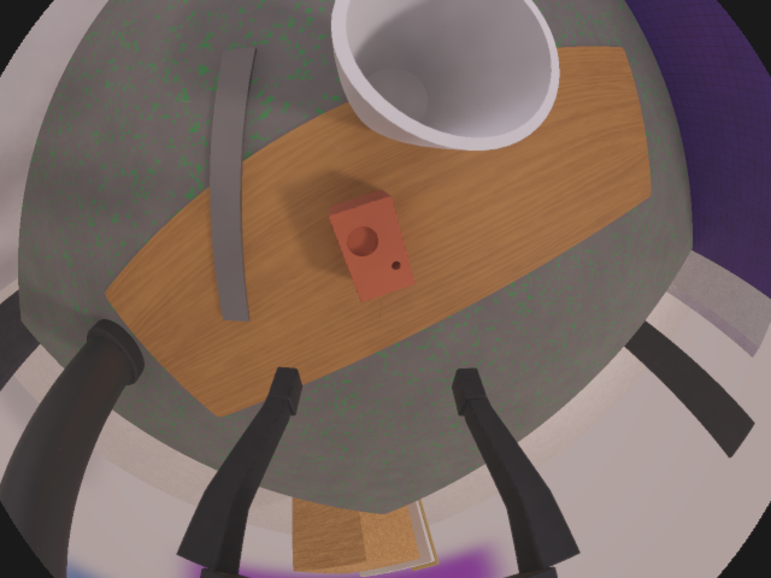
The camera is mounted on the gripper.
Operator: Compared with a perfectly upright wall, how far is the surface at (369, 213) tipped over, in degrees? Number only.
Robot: 90
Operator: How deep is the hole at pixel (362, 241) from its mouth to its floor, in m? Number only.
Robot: 0.007
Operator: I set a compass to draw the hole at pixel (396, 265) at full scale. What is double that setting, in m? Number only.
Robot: 0.007
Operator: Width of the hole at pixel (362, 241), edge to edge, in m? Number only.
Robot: 0.021
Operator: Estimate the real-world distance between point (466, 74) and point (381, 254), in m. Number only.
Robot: 0.135
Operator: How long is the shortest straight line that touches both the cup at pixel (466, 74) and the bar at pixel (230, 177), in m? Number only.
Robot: 0.079
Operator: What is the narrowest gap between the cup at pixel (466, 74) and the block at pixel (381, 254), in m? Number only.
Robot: 0.037
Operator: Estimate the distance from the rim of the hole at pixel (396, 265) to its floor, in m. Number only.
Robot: 0.009
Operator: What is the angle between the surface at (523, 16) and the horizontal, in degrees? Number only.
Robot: 88
